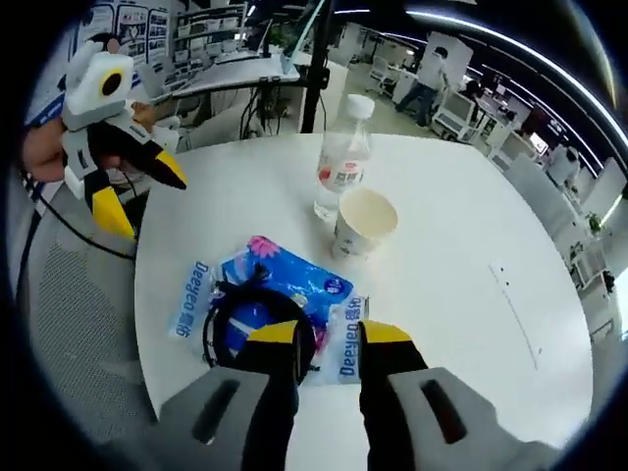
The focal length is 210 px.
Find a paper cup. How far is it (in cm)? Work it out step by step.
Pixel: (367, 216)
Opposite edges: (337, 221), (393, 230)
Apparent span = sqrt((393 - 337)^2 + (230 - 221)^2) = 57 px
Physical span ≈ 5.9 cm
Distance from the camera = focal length * physical span / apparent span = 210 * 5.9 / 57 = 21.7 cm
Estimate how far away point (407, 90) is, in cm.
303.1
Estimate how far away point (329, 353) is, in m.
0.180
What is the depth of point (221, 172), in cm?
33.8
